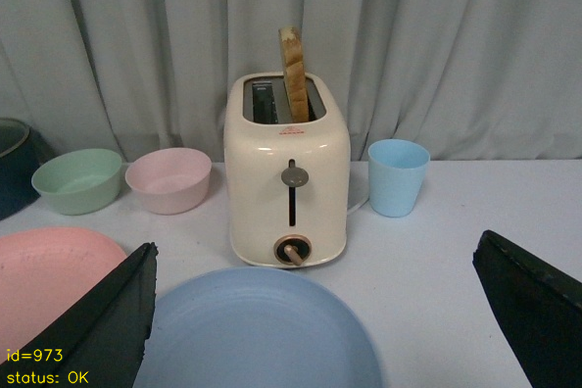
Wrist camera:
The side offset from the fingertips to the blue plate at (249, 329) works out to 27 millimetres to the left.
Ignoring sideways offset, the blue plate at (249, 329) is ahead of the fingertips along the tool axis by 160 millimetres.
